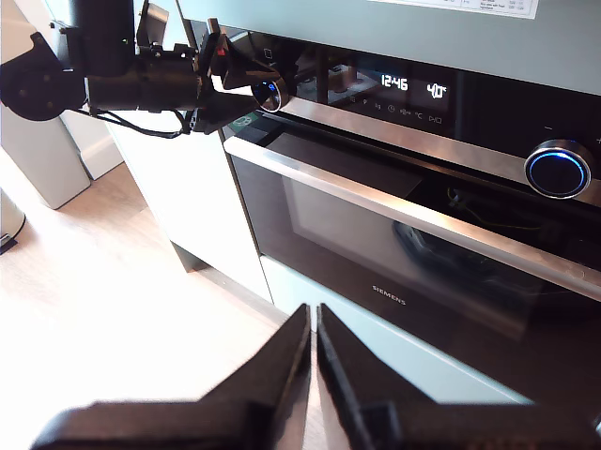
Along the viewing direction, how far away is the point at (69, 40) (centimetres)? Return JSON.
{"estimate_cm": 39.5}
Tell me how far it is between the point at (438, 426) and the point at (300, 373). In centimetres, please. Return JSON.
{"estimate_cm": 4.8}
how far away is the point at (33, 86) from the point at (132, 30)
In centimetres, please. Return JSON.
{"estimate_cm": 11.2}
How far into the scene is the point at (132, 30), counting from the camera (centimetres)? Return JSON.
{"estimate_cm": 43.4}
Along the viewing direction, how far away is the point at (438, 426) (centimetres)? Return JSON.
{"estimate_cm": 5.3}
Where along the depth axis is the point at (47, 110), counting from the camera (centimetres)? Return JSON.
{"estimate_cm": 39.7}
